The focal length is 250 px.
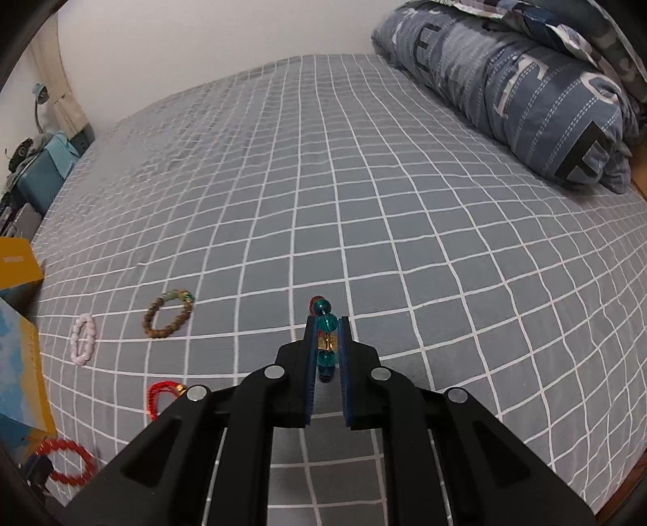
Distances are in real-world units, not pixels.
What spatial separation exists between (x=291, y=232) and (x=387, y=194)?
0.124 m

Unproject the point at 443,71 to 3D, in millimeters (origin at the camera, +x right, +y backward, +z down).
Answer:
(258, -398, -437)

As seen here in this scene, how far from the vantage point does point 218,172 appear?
0.376 meters

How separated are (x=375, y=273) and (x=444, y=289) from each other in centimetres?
6.4

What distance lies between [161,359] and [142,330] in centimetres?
4.6

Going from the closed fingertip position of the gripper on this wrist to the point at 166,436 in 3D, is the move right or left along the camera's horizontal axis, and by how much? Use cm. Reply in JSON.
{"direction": "left", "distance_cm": 4.4}

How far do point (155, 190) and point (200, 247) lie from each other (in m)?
0.246

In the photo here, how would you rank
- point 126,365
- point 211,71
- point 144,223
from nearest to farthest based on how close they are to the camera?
point 126,365
point 144,223
point 211,71

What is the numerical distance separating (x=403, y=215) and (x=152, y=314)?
11.41 inches

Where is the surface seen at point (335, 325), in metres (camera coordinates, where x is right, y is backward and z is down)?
(0.003, -0.120, 0.030)

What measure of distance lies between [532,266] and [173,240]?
0.423 metres

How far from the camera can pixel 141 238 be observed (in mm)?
294

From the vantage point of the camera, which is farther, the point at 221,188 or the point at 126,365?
the point at 221,188

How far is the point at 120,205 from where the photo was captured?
37.2 centimetres

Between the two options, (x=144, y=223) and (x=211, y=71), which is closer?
(x=144, y=223)

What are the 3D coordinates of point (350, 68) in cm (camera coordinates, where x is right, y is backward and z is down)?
(6.8, -63.3, -64.1)

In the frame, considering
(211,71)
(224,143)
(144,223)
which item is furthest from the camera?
(211,71)

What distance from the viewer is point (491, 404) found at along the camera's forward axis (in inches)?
5.44

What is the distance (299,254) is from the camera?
0.795ft

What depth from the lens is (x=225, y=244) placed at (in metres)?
0.263

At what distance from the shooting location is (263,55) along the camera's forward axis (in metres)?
0.690

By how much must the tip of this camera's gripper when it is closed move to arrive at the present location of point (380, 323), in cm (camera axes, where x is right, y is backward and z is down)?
(3.9, -6.2, 1.0)

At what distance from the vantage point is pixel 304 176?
1.096 ft

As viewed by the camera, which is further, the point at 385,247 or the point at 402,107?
the point at 402,107

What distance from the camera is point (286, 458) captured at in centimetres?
13.5

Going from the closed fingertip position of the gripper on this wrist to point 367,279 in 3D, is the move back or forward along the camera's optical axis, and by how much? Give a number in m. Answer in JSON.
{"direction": "forward", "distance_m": 0.088}

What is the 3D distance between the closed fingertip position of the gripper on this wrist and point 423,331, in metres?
0.092
